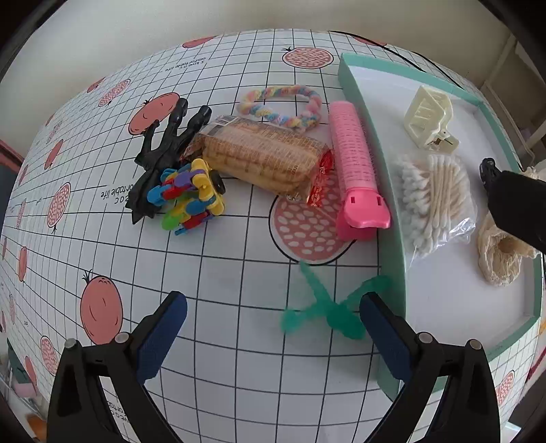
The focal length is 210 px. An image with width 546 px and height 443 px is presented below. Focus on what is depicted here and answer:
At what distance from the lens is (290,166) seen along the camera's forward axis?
117 mm

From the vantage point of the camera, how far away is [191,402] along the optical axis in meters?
0.108

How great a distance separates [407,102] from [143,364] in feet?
0.959

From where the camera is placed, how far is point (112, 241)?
5.71 inches

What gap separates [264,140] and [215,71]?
0.172 metres

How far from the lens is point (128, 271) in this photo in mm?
137

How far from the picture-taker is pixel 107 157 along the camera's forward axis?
17.4 centimetres

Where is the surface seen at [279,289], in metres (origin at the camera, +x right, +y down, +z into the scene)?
(0.005, 0.034, 0.127)

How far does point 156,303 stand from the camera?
0.129 meters

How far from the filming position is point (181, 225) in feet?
0.426

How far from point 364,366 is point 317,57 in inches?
12.59

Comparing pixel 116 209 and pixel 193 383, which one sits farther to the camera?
pixel 116 209

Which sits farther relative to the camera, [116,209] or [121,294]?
[116,209]

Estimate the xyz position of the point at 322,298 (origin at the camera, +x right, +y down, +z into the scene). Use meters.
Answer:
(0.031, 0.039, 0.123)

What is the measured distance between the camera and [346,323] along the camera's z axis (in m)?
0.117

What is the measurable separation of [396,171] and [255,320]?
13.9 centimetres

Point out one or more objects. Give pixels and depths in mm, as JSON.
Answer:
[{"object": "teal tray", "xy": [393, 245], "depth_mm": 105}, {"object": "worktop", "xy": [217, 272], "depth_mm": 132}]
